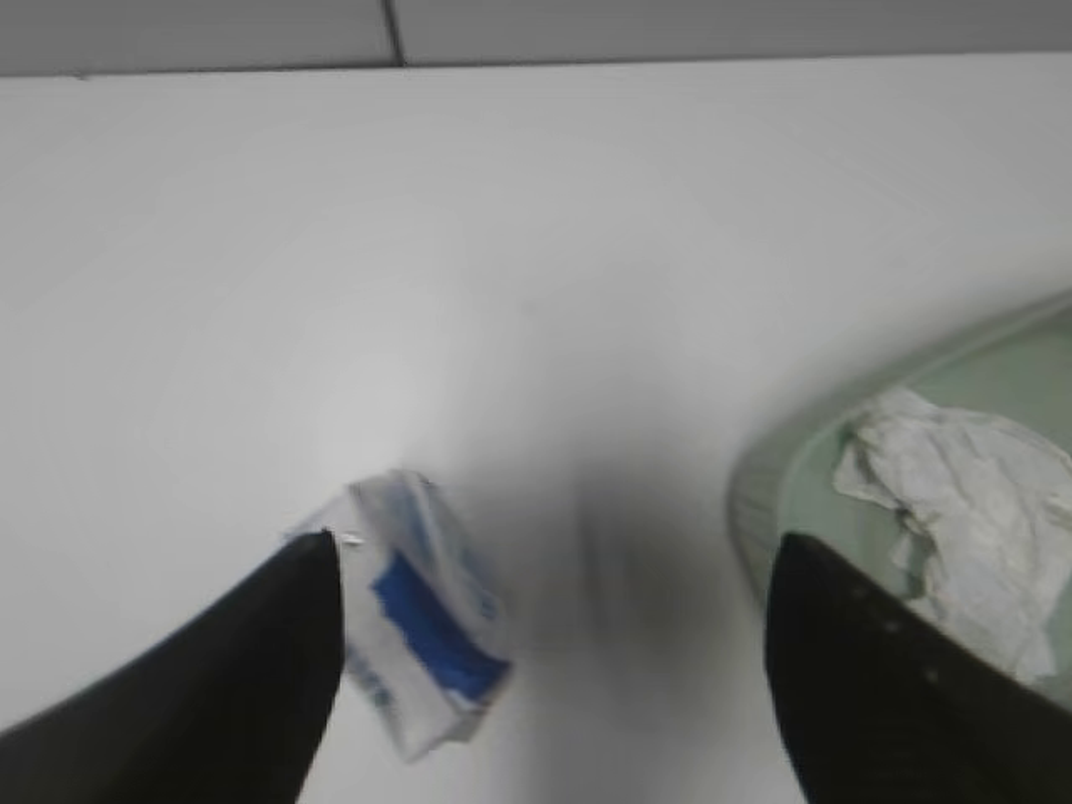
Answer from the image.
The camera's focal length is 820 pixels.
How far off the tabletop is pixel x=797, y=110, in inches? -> 0.0 inches
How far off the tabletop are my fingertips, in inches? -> 7.7 inches
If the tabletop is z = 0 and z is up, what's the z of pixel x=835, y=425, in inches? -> 0.8 inches
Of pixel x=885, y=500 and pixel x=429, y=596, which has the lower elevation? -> pixel x=885, y=500
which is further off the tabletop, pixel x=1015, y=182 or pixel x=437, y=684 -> pixel x=437, y=684
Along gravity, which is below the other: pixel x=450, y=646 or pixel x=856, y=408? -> pixel x=856, y=408
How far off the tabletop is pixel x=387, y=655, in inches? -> 4.1 inches
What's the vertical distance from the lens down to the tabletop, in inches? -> 12.5 inches
